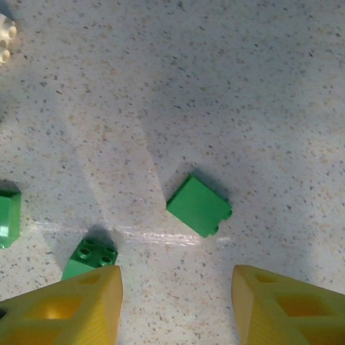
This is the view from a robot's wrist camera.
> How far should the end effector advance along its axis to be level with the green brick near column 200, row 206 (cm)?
about 10.6 cm
